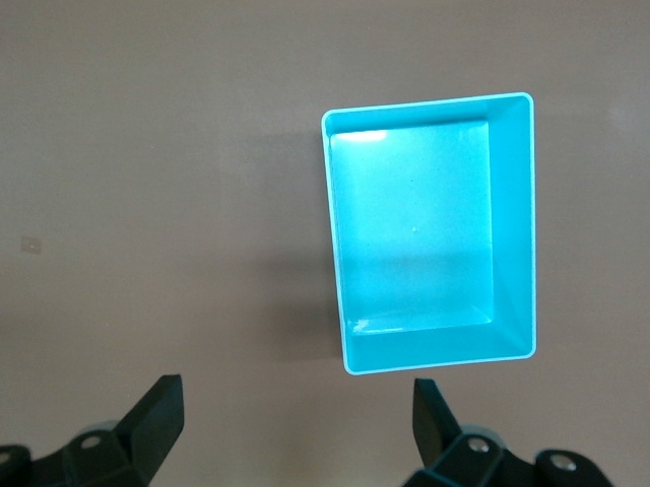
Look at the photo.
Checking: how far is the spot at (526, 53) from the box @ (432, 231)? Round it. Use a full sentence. The Euclidean distance from the spot at (526, 53) to the box @ (432, 231) measures 11 inches.
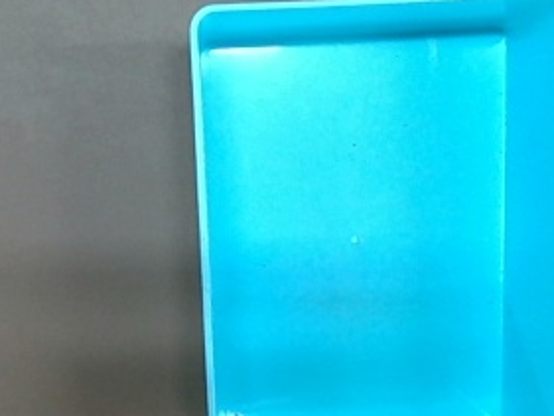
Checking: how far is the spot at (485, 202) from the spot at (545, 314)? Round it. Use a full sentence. The Euclidean distance from the spot at (485, 202) to the spot at (545, 314) measures 4 inches.
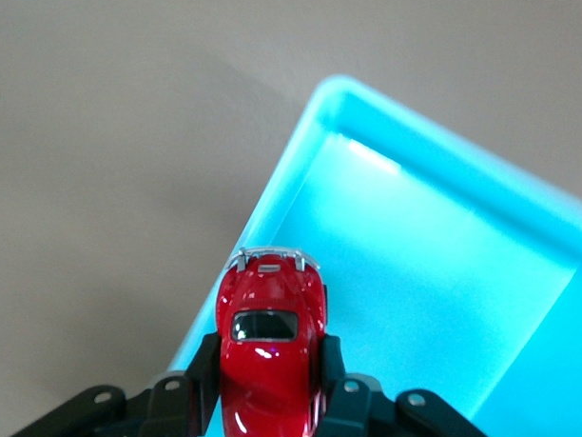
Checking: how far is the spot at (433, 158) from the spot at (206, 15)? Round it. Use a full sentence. The Euclidean distance from the spot at (433, 158) to the spot at (206, 15) measures 8 inches.
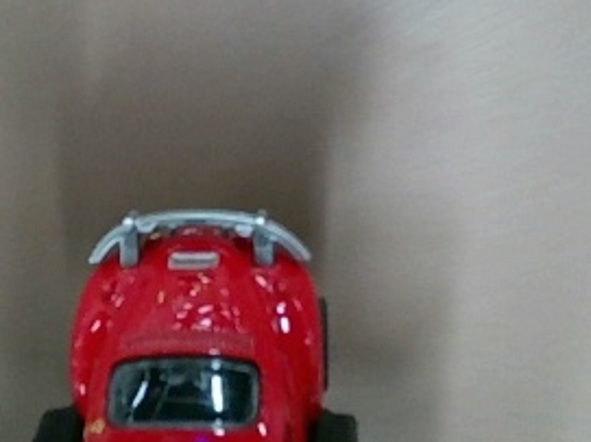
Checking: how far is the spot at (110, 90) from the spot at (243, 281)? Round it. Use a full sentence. The Euclidean distance from the spot at (110, 90) to the spot at (243, 281) measures 2 inches.
